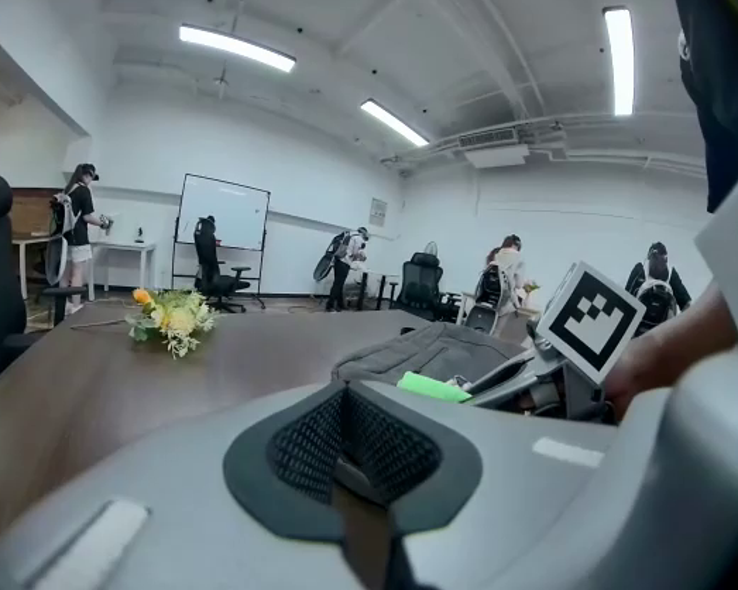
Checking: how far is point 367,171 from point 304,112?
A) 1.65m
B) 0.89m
A) 1.65m
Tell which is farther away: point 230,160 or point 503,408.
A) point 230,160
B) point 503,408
A) point 230,160
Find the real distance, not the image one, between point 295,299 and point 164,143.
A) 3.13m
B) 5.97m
A) 3.13m
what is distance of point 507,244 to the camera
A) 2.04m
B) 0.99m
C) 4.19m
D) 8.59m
A) 2.04m
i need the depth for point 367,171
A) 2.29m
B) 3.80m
B) 3.80m
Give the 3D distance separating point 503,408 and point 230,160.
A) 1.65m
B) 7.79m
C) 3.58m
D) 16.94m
C) 3.58m
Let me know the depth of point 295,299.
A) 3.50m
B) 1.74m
A) 3.50m
